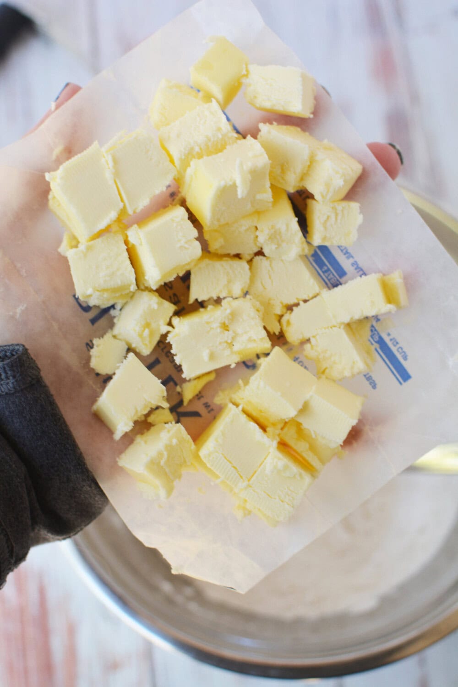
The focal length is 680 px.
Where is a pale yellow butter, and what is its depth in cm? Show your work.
Pixel: (85, 193)
Edges: (83, 151), (87, 240)
Size in pixels = √((87 − 83)² + (240 − 151)²) = 89 px
Physical size ≈ 3.2 cm
Depth = focal length × physical size ÷ size in pixels = 680 × 3.2 ÷ 89 = 24.4 cm
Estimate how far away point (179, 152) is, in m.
0.247
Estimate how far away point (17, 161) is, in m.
0.255
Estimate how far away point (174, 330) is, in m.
0.252
